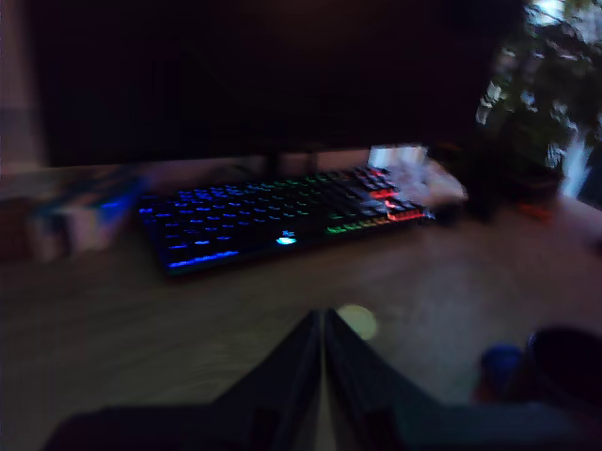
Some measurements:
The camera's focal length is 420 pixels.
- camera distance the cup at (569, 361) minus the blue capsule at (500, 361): -5.9 centimetres.
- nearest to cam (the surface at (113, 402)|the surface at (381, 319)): The surface at (113, 402).
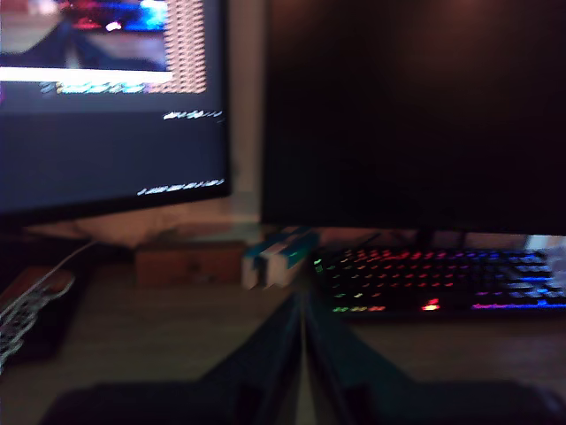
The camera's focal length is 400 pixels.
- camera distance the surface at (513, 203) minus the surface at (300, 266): -7.9 centimetres.
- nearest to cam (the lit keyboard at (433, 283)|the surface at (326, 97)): The surface at (326, 97).
